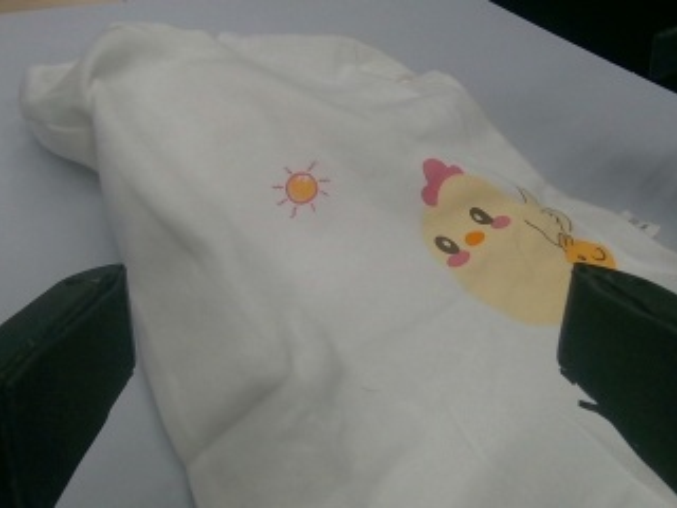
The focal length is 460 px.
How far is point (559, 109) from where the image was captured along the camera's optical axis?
0.38m

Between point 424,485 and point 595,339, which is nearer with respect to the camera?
point 595,339

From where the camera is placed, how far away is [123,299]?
0.08 m

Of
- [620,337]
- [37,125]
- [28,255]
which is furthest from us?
[37,125]

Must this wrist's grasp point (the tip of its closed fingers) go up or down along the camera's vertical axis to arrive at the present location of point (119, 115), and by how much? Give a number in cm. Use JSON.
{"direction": "up", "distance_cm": 6.6}

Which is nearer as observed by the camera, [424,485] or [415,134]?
[424,485]

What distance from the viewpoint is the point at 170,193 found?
0.552 feet

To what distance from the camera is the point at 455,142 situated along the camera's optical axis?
10.91 inches

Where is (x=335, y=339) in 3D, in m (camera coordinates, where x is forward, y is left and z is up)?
(0.185, 0.002, -0.034)

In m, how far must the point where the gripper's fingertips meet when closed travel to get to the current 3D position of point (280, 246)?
0.10

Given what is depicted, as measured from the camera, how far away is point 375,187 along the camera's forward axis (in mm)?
242

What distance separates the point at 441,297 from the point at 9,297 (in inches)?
7.03

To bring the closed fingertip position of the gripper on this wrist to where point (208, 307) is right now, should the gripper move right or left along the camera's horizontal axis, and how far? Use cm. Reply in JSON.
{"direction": "left", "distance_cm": 4.5}

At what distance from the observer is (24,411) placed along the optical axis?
0.185 ft

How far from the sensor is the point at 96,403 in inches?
2.89

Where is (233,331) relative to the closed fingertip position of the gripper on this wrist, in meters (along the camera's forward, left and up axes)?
(0.043, 0.036, -0.019)

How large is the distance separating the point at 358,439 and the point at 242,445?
40 mm

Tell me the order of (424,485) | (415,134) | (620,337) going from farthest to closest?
(415,134)
(424,485)
(620,337)

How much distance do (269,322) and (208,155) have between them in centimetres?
8.9

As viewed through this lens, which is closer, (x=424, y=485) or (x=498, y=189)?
(x=424, y=485)

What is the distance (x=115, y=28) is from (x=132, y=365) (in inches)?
7.82

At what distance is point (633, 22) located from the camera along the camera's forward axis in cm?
55.4

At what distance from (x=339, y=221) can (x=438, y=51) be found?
0.26 m

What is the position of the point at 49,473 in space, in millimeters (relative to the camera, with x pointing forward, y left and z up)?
(62, 42, -32)

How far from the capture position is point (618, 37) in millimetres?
566

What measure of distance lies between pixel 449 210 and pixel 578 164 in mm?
130

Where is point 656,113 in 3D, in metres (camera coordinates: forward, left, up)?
(0.414, -0.269, 0.120)
